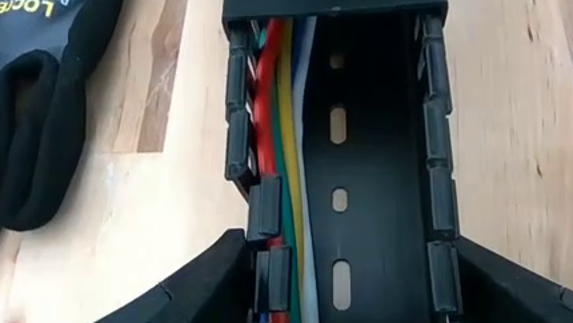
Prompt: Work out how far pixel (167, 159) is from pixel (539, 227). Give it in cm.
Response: Roughly 11.6 cm.

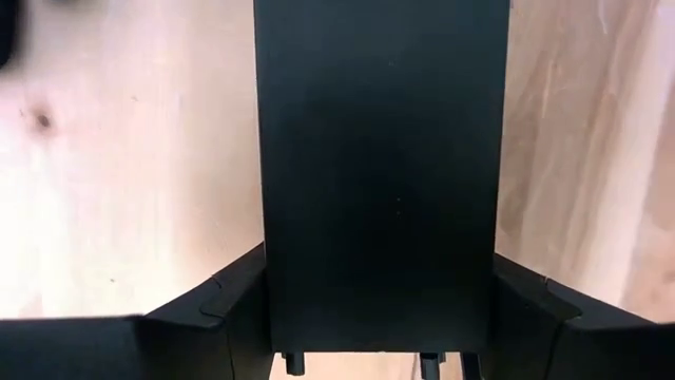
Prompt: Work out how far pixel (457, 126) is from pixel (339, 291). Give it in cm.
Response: Roughly 4.4 cm.

